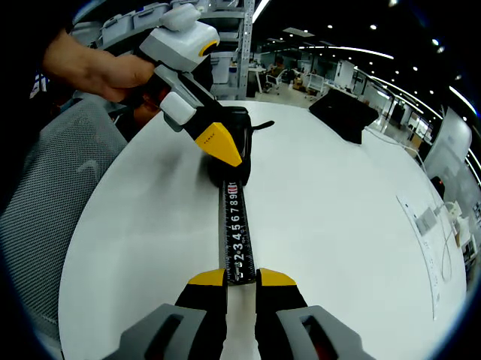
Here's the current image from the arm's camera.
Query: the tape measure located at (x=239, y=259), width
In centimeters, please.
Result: 2.1 cm
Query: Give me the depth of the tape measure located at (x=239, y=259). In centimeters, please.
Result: 11.6 cm
